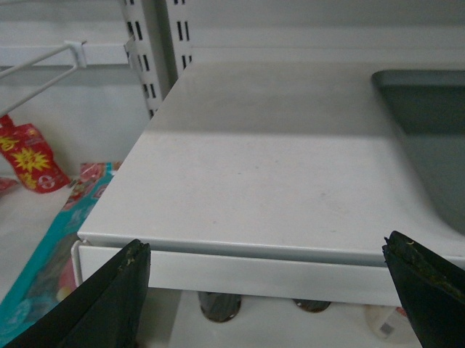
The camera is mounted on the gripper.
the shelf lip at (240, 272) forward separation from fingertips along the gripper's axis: 6cm.
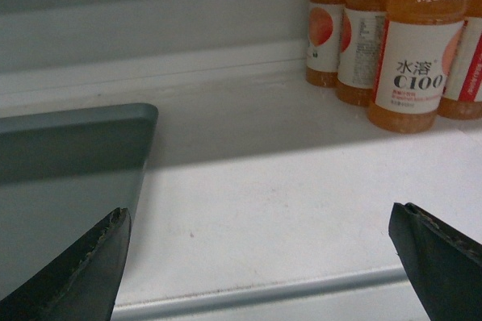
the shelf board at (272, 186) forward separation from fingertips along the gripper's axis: 14cm.
